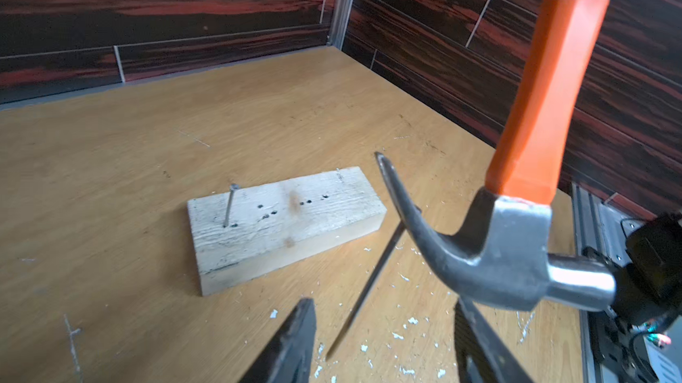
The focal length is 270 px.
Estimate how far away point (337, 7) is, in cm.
74.1
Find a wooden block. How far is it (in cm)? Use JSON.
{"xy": [295, 217], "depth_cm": 28.7}
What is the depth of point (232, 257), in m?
0.238
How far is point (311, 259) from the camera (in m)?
0.304
